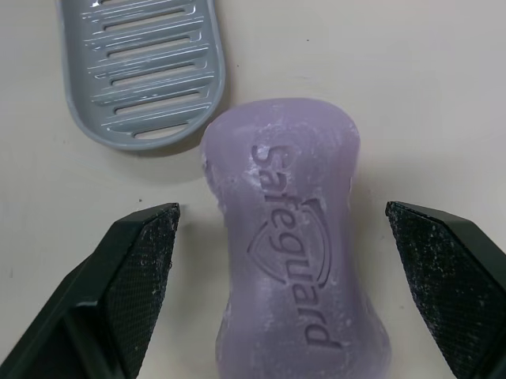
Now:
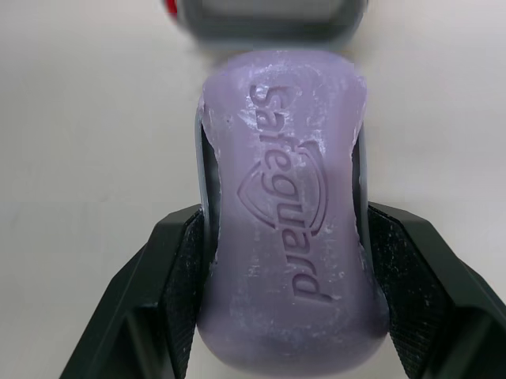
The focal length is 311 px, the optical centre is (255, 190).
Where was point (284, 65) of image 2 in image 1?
moved
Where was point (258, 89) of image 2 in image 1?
moved
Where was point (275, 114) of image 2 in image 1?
moved
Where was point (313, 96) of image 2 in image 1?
moved
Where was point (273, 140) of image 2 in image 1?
moved
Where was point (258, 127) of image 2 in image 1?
moved
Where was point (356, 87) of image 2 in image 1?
moved
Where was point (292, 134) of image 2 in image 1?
moved
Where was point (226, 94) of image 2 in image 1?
moved
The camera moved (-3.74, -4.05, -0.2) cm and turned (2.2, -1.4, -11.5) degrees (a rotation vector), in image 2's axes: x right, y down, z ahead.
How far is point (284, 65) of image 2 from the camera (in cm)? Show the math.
Same point in image 1: it moved, so can't triangulate
Depth by eye ≈ 8.0 cm
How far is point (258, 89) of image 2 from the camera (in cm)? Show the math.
Same point in image 1: it moved, so can't triangulate
Depth by eye ≈ 8.0 cm
